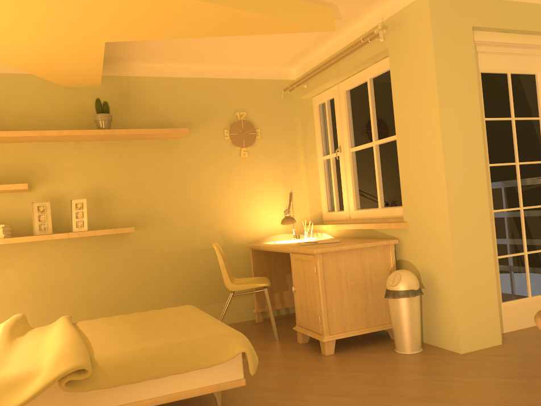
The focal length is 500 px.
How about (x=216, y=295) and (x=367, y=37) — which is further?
(x=216, y=295)

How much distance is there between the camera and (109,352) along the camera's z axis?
2246 mm

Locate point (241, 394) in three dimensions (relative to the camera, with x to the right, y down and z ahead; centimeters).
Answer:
(-16, 106, 278)

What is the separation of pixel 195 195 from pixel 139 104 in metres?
0.94

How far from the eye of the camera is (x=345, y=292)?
3476 mm

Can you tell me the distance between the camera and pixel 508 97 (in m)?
3.69

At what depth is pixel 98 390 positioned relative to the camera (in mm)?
2164

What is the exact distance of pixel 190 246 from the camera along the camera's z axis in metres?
4.56

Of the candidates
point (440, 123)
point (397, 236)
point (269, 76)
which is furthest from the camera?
point (269, 76)

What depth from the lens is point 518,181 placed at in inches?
145

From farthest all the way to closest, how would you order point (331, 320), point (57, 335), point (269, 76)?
point (269, 76) → point (331, 320) → point (57, 335)

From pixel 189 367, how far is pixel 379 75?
275 centimetres

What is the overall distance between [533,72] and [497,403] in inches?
101

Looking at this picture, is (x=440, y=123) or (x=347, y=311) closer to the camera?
(x=440, y=123)

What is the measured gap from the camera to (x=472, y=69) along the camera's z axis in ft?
10.8

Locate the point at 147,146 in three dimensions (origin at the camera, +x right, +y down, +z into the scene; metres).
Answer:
(-1.09, -0.50, 4.46)

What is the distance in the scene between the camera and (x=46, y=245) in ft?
13.5

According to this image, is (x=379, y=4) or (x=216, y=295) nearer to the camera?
(x=379, y=4)

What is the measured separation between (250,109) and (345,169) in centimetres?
110

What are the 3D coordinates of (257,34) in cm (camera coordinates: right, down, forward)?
(-8, -110, 328)

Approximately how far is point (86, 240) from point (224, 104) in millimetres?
1745

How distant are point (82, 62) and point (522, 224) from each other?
336 cm

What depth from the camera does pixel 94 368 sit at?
2.13 metres
